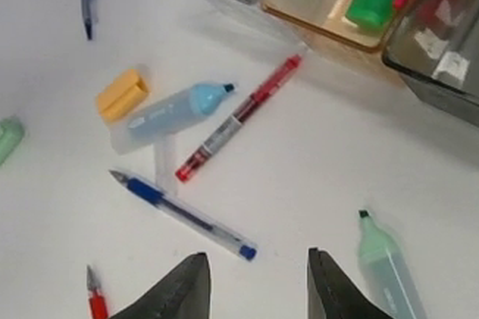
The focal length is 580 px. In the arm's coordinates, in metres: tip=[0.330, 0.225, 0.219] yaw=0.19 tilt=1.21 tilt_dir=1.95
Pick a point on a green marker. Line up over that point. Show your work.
Green marker: pixel (394, 290)
Going straight down, the gripper lands at: (428, 314)
Gap right in the image ≈ -0.015 m
Gap up in the image ≈ 0.013 m
Image right, in the arm's axes = (cos(yaw), sin(yaw)) = (cos(0.19), sin(0.19)) = (0.982, 0.189)
Image up, in the arm's axes = (-sin(yaw), cos(yaw)) = (-0.189, 0.982)
Move = gap right × image right + gap up × image up = -0.015 × (0.982, 0.189) + 0.013 × (-0.189, 0.982) = (-0.017, 0.010) m
New position = tip + move = (0.330, 0.225) + (-0.017, 0.010) = (0.313, 0.235) m
Distance to move = √((-0.017)² + 0.010²) = 0.01972 m
Lined up before moving (within 0.02 m)? 0.01972 < 0.02, so yes
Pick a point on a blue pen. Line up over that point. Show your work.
Blue pen: pixel (135, 185)
Going straight down, the gripper lands at: (428, 314)
Gap right in the image ≈ -0.194 m
Gap up in the image ≈ 0.097 m
Image right, in the arm's axes = (cos(yaw), sin(yaw)) = (cos(0.19), sin(0.19)) = (0.982, 0.189)
Image up, in the arm's axes = (-sin(yaw), cos(yaw)) = (-0.189, 0.982)
Move = gap right × image right + gap up × image up = -0.194 × (0.982, 0.189) + 0.097 × (-0.189, 0.982) = (-0.209, 0.059) m
New position = tip + move = (0.330, 0.225) + (-0.209, 0.059) = (0.121, 0.284) m
Distance to move = √((-0.209)² + 0.059²) = 0.217 m
Lined up before moving (within 0.02 m)? 0.217 ≥ 0.02, so no
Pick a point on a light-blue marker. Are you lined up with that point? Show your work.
Light-blue marker: pixel (194, 105)
Going straight down, the gripper lands at: (428, 314)
Gap right in the image ≈ -0.140 m
Gap up in the image ≈ 0.144 m
Image right, in the arm's axes = (cos(yaw), sin(yaw)) = (cos(0.19), sin(0.19)) = (0.982, 0.189)
Image up, in the arm's axes = (-sin(yaw), cos(yaw)) = (-0.189, 0.982)
Move = gap right × image right + gap up × image up = -0.140 × (0.982, 0.189) + 0.144 × (-0.189, 0.982) = (-0.165, 0.115) m
New position = tip + move = (0.330, 0.225) + (-0.165, 0.115) = (0.165, 0.340) m
Distance to move = √((-0.165)² + 0.115²) = 0.201 m
Lined up (within 0.02 m)? 0.201 ≥ 0.02, so no
